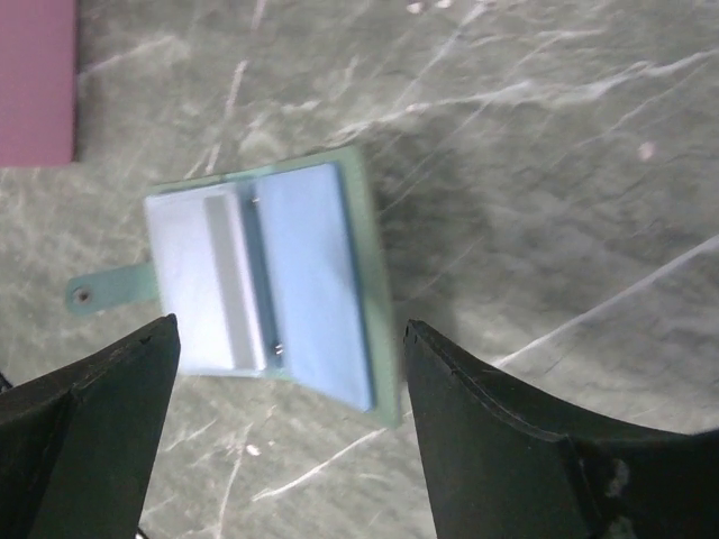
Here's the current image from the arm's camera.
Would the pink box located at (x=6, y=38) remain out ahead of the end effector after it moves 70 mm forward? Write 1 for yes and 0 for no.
1
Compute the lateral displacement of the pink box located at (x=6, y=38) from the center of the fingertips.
left: 5.8 in
